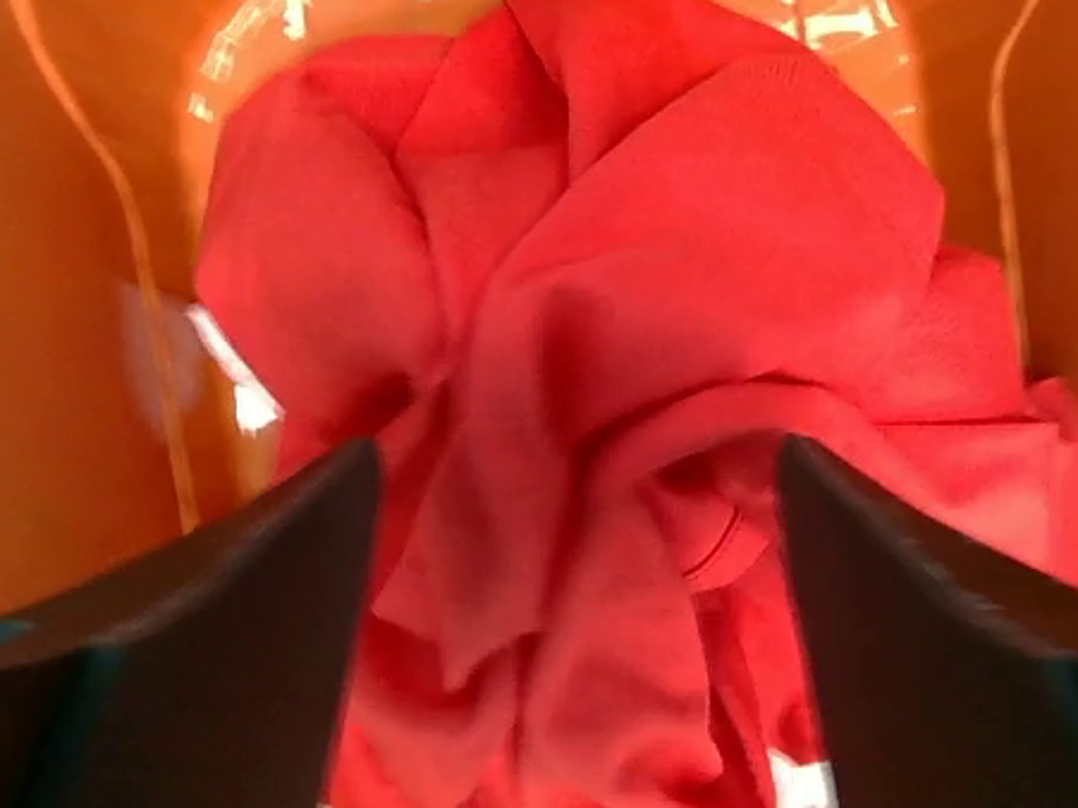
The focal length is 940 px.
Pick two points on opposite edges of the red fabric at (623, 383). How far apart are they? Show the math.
Physical size ≈ 19.7 cm
Opposite edges: (492, 16), (773, 801)
Size in the image = √((773 - 492)² + (801 - 16)²) = 834 px
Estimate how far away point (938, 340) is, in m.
0.21
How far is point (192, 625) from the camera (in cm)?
8.3
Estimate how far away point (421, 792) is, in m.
0.20
